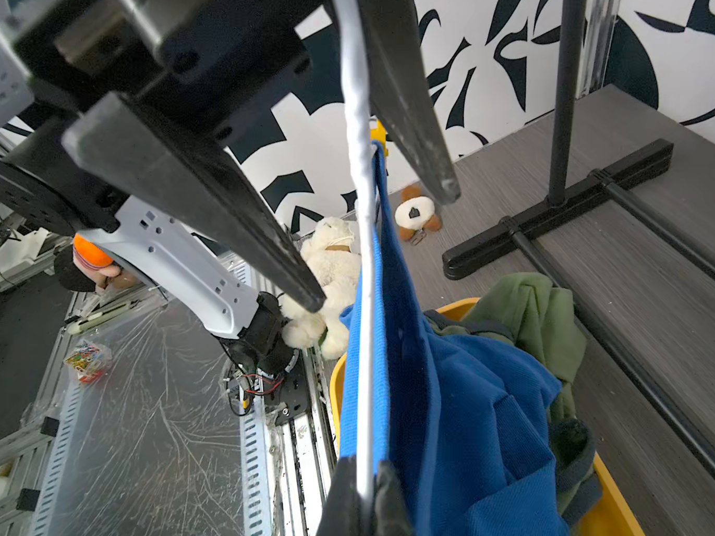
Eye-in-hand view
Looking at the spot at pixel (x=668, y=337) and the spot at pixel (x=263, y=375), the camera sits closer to the spot at pixel (x=668, y=337).
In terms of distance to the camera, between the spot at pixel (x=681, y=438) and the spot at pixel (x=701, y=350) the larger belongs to the spot at pixel (x=701, y=350).
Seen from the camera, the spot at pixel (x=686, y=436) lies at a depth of 12.7 inches.
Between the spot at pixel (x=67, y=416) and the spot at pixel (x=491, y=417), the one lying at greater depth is the spot at pixel (x=67, y=416).
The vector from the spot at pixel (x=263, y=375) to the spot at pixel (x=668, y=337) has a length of 21.7 inches.
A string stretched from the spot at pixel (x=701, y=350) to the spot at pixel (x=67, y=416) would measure 39.2 inches.
